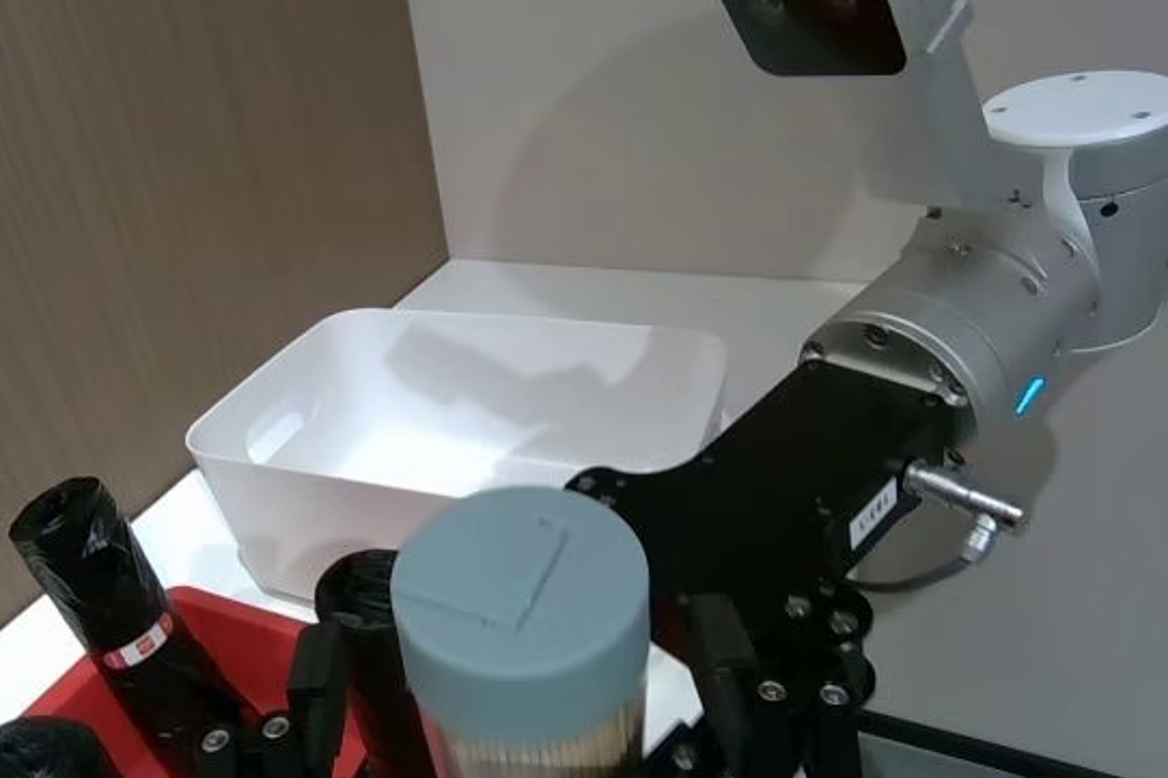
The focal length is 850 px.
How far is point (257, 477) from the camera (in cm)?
47.6
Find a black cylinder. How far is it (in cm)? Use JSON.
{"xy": [78, 548], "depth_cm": 35.7}
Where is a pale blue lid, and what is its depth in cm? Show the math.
Pixel: (518, 587)
Edge pixels: (519, 488), (519, 742)
Size in the image = 742 − 488 = 254 px
Real size ≈ 4.7 cm
Distance = focal length × real size / size in the image = 850 × 4.7 / 254 = 15.7 cm
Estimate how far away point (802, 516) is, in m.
0.208
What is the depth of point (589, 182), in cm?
87.5
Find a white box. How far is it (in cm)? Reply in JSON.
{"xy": [388, 414], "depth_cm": 66.3}
